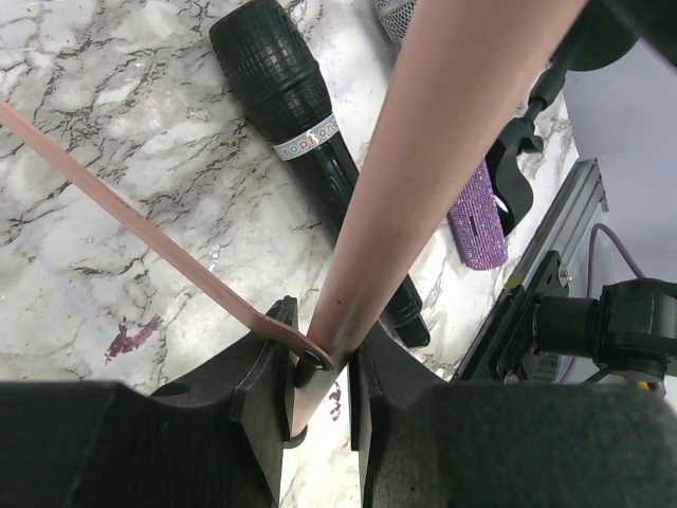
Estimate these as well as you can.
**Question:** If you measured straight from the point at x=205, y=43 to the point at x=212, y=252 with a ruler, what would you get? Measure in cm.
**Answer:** 10.6 cm

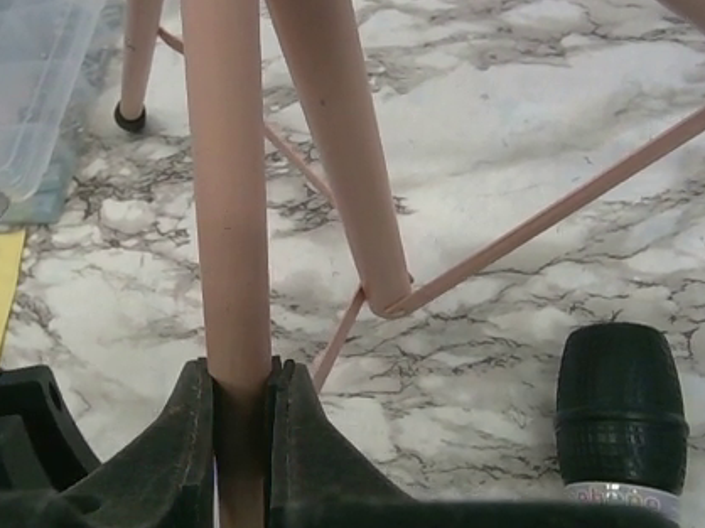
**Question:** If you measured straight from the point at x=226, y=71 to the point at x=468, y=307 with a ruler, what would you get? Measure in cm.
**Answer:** 22.0 cm

